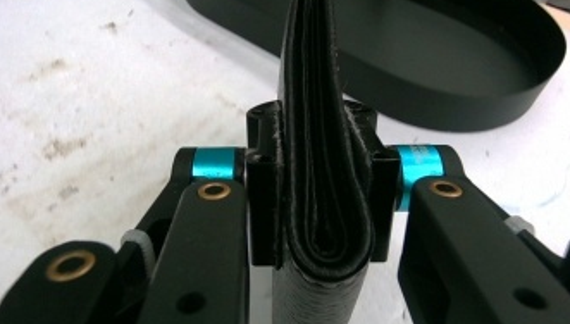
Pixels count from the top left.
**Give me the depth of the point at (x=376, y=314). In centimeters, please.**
~15.6 cm

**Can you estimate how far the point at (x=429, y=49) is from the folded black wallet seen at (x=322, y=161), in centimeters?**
~22.2 cm

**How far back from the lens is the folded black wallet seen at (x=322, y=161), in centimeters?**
~9.0 cm

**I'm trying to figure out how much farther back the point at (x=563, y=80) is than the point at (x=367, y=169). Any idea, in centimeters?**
~16.8 cm

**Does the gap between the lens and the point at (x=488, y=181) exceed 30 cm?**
No

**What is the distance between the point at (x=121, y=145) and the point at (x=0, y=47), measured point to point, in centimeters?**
~13.4 cm

